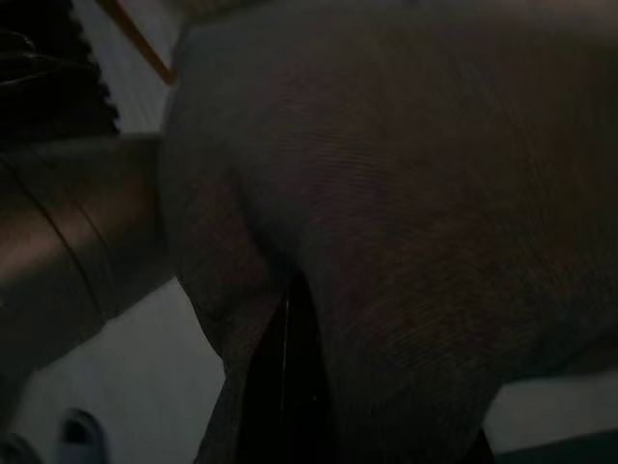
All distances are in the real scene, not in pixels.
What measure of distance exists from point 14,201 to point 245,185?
0.10 meters

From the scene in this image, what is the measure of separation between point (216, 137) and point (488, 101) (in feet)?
0.21

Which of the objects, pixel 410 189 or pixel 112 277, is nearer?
pixel 410 189

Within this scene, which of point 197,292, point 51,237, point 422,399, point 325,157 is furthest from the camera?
point 51,237

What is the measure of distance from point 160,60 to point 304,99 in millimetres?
723

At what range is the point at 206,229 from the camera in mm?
109

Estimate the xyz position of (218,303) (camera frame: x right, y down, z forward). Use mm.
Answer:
(-24, 20, 104)

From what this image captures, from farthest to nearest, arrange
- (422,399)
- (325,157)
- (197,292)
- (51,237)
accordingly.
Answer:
(51,237)
(197,292)
(325,157)
(422,399)

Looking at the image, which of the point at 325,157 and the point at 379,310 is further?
the point at 325,157

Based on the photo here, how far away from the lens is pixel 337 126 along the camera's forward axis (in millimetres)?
83

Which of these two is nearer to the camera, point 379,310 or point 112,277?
point 379,310

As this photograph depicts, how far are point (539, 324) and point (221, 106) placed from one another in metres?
0.09

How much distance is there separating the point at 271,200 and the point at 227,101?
28 millimetres

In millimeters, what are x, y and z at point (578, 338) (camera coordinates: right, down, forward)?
(42, 17, 61)

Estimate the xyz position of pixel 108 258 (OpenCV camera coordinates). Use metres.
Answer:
(-0.088, 0.014, 0.171)

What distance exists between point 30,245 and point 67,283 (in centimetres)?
2.1

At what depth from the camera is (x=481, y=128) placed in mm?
76

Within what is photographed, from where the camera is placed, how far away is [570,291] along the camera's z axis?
6.7cm

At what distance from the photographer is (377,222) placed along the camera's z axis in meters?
0.07

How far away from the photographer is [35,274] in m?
0.15

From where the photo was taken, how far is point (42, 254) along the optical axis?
151mm

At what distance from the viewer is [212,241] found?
0.12 meters

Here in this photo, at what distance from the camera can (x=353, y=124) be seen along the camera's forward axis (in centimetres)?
8.2
